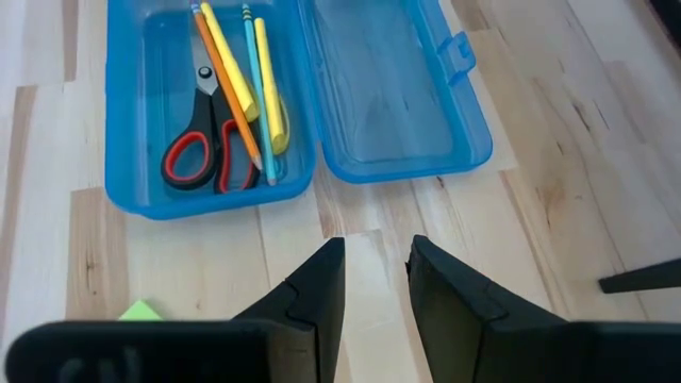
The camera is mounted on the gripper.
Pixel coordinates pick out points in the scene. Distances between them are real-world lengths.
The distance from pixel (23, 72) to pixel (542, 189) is forty-four centimetres.
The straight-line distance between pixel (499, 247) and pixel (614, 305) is nine centimetres.
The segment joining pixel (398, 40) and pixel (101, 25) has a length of twenty-seven centimetres.
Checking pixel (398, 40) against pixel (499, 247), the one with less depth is pixel (499, 247).
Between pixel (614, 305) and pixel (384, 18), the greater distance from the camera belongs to pixel (384, 18).
